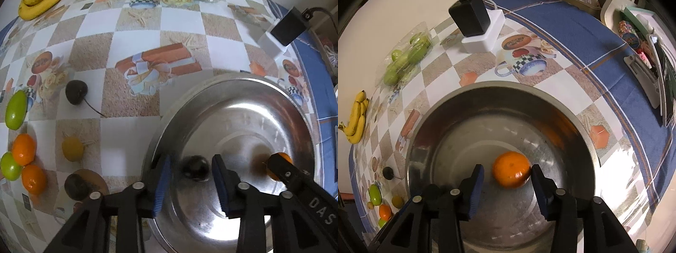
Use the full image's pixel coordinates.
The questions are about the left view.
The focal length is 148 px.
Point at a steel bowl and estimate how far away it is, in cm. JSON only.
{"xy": [234, 85], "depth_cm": 15.3}
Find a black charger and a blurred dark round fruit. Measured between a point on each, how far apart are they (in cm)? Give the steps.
Black charger: pixel (287, 26), depth ~ 16.0 cm
Blurred dark round fruit: pixel (195, 169), depth ~ 13.2 cm
Offset across the image ~ 24.5 cm
Depth offset = 16.0 - 13.2 = 2.8 cm
Total distance = sqrt(offset across the image**2 + depth offset**2) = sqrt(24.5**2 + 2.8**2) = 24.7 cm
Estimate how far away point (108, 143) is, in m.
0.137
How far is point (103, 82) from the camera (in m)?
0.148
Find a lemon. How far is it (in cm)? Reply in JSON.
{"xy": [73, 149], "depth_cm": 10.9}
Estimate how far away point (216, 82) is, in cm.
14.2
